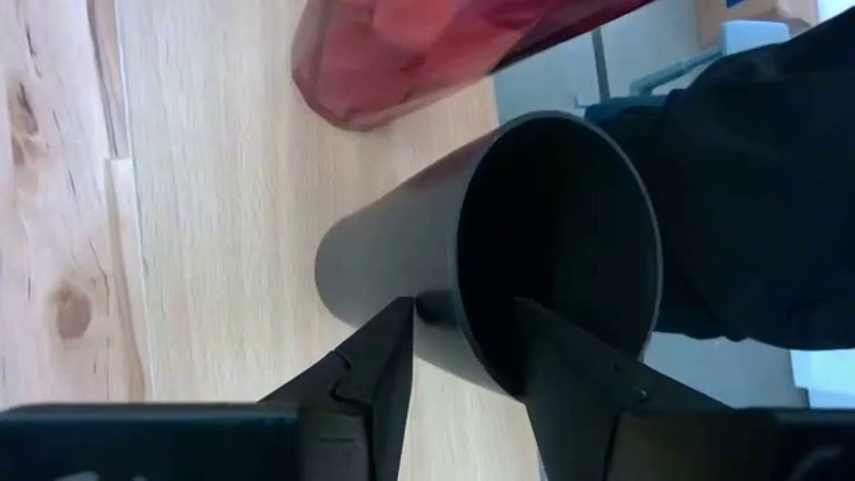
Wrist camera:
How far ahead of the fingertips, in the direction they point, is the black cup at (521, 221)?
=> 44 millimeters
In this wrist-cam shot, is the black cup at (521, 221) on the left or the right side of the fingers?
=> right
